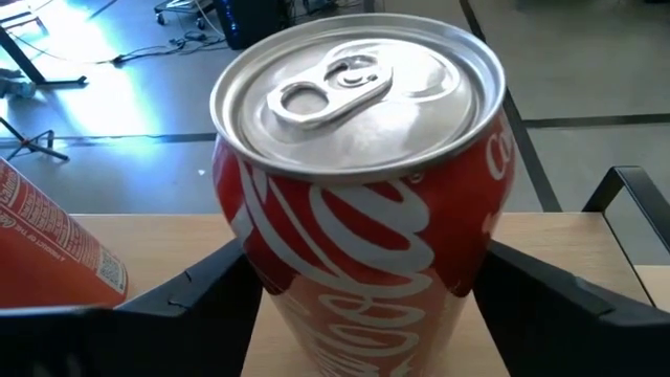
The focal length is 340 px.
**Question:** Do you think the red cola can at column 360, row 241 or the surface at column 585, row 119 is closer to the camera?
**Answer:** Closer: the red cola can at column 360, row 241

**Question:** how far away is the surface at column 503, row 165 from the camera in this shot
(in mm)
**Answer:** Its depth is about 65mm.

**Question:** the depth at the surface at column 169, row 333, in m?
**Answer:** I'd say 0.05m.

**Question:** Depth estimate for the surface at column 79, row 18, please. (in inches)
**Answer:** About 136in.

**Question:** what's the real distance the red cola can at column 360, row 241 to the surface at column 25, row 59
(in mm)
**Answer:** That's roughly 3703mm.

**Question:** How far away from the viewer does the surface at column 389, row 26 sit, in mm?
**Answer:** I'd estimate 83mm.

